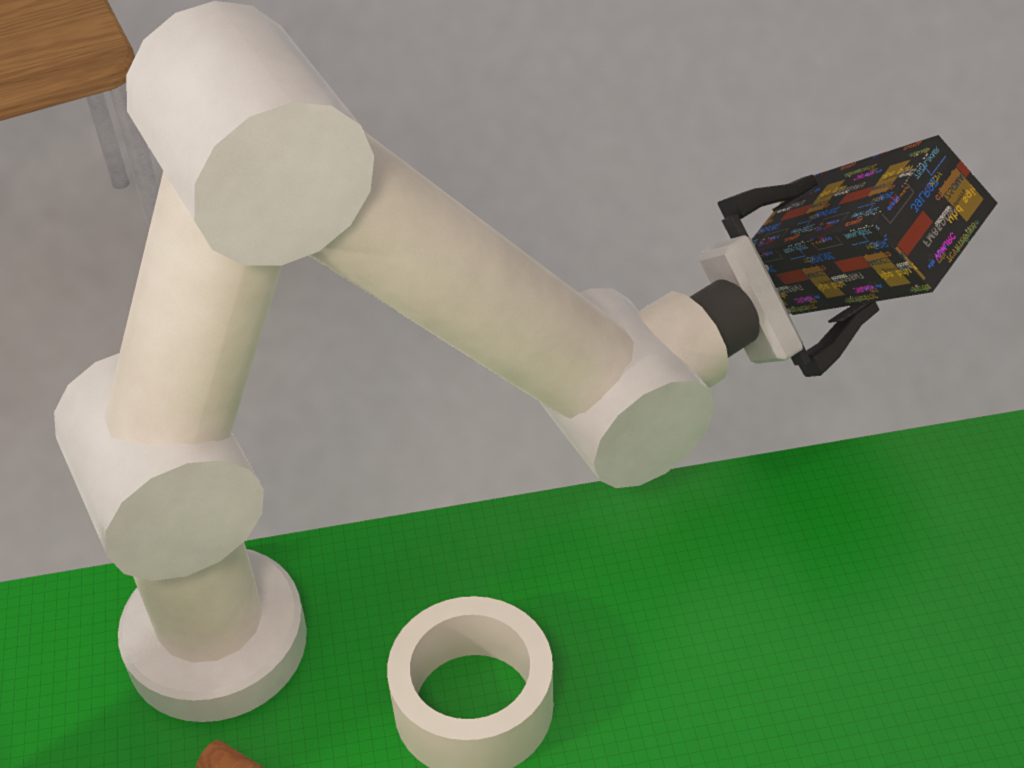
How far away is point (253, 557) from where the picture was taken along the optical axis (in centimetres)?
96.2

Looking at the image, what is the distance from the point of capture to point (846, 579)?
97.7 centimetres

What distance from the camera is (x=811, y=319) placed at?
202.2 cm

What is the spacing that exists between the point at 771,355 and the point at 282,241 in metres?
0.410

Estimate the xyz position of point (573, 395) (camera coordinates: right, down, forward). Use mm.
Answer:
(38, 7, 876)

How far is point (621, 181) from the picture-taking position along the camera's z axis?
2250 millimetres

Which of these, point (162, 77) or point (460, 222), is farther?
point (460, 222)

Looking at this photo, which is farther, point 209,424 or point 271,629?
point 271,629

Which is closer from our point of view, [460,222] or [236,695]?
[460,222]

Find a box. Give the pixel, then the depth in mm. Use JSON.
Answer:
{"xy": [874, 229], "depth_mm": 923}

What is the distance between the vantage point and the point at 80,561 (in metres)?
1.765

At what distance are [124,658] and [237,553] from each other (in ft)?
0.395

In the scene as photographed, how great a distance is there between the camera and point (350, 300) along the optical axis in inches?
81.82

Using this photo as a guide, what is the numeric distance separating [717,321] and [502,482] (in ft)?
3.012

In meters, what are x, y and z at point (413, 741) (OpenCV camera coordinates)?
(-0.062, 0.224, 0.878)

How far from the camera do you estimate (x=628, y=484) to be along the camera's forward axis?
0.931m

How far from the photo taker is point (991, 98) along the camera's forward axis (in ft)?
7.784

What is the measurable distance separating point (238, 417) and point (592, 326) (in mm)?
1147
